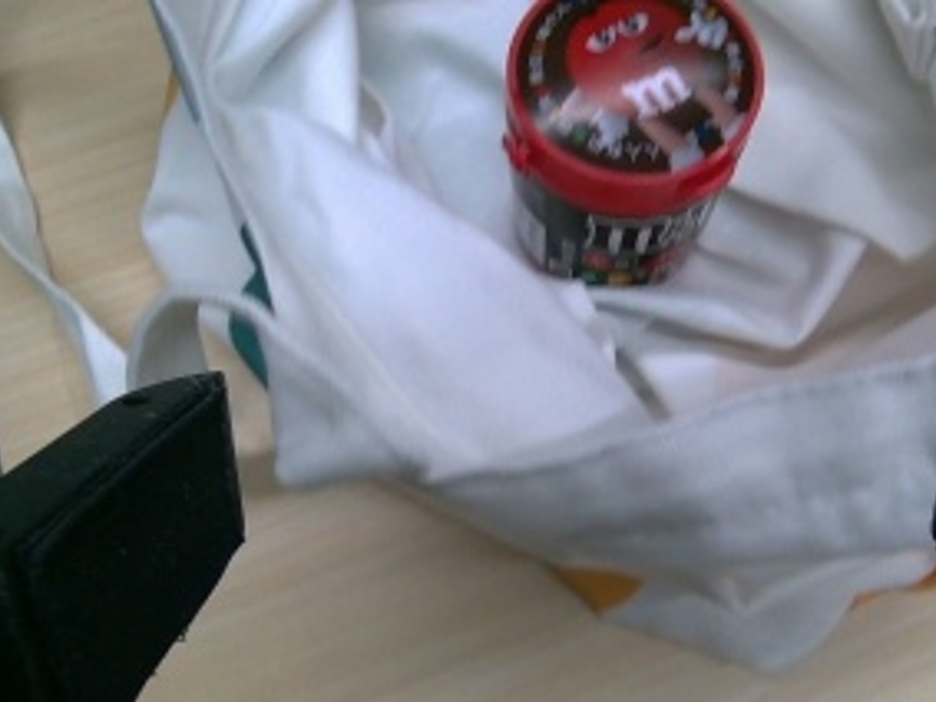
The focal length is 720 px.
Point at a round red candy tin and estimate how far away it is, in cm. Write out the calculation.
Position in the image: (636, 74)
Endpoints: (504, 142), (745, 142)
Apparent span = 745 − 504 = 241 px
True span ≈ 6.0 cm
Depth = focal length × true span ÷ apparent span = 720 × 6.0 ÷ 241 = 17.9 cm
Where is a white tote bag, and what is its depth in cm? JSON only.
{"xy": [682, 432], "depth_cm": 13.1}
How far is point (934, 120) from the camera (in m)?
0.23
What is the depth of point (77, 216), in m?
0.26
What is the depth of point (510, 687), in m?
0.21
